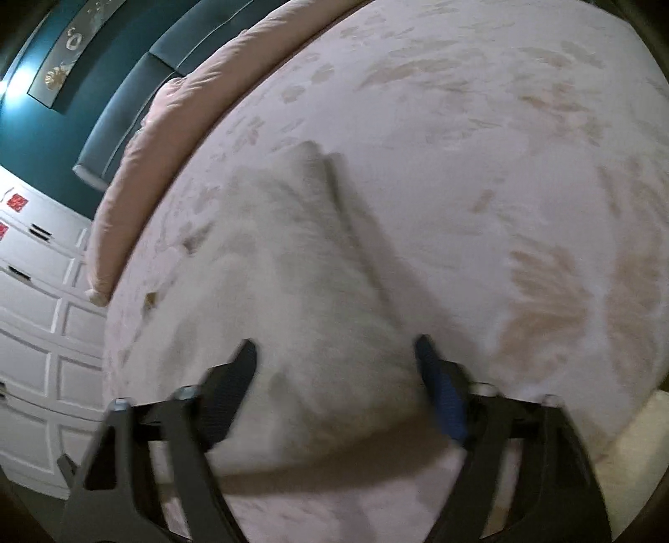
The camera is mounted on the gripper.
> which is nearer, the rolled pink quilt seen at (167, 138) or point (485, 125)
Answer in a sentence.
Of the rolled pink quilt seen at (167, 138) and point (485, 125), nearest the camera position is point (485, 125).
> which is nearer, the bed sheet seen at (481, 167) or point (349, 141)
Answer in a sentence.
Of the bed sheet seen at (481, 167) and point (349, 141), nearest the camera position is the bed sheet seen at (481, 167).
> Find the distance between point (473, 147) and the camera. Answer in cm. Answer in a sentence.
In this image, the depth of point (473, 147) is roughly 13.6 cm.
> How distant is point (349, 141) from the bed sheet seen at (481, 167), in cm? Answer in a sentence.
The distance from the bed sheet seen at (481, 167) to point (349, 141) is 12.3 cm.
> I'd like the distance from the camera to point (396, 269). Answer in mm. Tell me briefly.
Point (396, 269) sits 142 mm from the camera.
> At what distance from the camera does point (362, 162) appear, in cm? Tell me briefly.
The distance from the camera to point (362, 162) is 19.1 cm.
